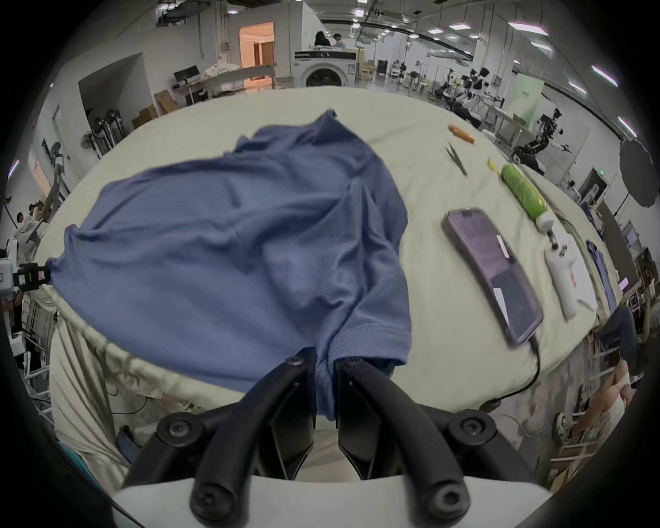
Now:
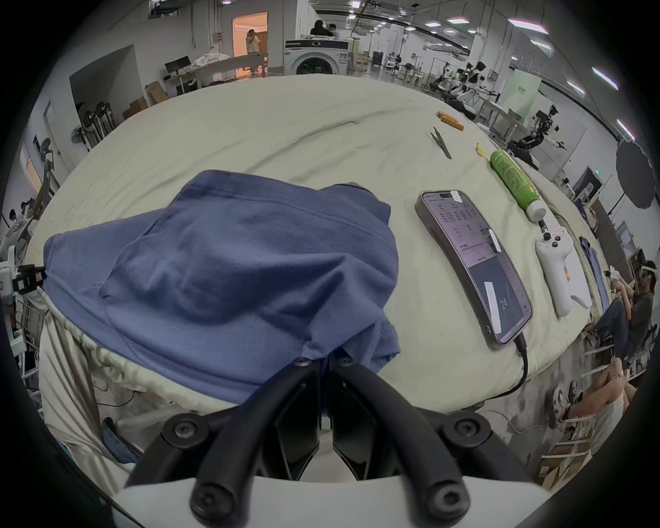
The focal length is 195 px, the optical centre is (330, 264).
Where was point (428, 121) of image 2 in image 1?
[442, 136]
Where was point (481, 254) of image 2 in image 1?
[498, 265]
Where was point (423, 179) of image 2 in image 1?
[444, 197]
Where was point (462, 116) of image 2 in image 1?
[470, 125]
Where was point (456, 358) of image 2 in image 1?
[480, 356]
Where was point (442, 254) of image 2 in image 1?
[465, 267]
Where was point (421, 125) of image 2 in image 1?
[436, 141]
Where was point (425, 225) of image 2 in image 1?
[450, 241]
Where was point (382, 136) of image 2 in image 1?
[404, 155]
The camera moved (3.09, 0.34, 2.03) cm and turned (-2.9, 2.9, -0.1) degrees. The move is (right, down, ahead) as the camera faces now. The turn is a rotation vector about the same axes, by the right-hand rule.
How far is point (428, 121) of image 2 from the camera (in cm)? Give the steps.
Match in image 1: (442, 136)
Lens distortion: too large to triangulate
Depth: about 36.9 cm
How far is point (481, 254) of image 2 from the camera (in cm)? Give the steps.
Match in image 1: (498, 265)
Lens distortion: too large to triangulate
Depth: about 15.3 cm
